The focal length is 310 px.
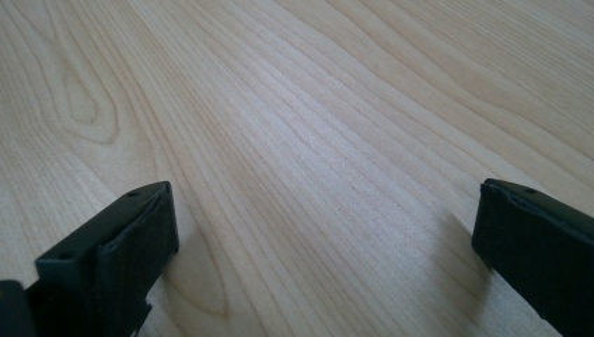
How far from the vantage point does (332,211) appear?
10.2 centimetres

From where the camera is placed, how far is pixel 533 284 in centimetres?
6.8

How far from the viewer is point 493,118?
0.392 feet

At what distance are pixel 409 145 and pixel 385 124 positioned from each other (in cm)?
1.2

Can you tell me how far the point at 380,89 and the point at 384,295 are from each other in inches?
3.12

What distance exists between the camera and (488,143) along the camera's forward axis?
11.4cm

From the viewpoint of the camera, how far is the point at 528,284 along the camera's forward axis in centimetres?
6.9

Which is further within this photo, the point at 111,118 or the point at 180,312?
the point at 111,118

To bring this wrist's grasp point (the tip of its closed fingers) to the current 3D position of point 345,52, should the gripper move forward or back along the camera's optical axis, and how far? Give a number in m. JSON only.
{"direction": "forward", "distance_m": 0.022}

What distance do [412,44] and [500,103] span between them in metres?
0.04

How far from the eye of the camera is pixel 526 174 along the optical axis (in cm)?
10.9

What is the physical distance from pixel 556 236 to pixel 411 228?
0.135ft

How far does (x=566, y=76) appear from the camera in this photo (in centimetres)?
13.0

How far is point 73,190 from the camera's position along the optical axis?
10.4 cm

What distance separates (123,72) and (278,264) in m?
0.10

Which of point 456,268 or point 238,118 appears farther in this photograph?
point 238,118

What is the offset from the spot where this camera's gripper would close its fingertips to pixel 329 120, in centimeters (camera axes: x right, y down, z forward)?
(0.4, -2.5, 0.6)

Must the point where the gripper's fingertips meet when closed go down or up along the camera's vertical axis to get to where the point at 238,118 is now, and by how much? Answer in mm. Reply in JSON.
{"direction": "up", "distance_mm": 26}

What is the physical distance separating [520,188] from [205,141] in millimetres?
99

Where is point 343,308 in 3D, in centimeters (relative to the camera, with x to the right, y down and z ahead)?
(1.4, 4.1, 8.8)

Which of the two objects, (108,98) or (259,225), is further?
(108,98)

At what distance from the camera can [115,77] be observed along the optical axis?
12.7 cm

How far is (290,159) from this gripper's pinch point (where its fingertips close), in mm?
15

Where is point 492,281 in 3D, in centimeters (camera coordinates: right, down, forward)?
(6.0, 3.5, 9.2)

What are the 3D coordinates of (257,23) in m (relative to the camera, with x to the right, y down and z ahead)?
(-0.019, -0.068, 0.143)
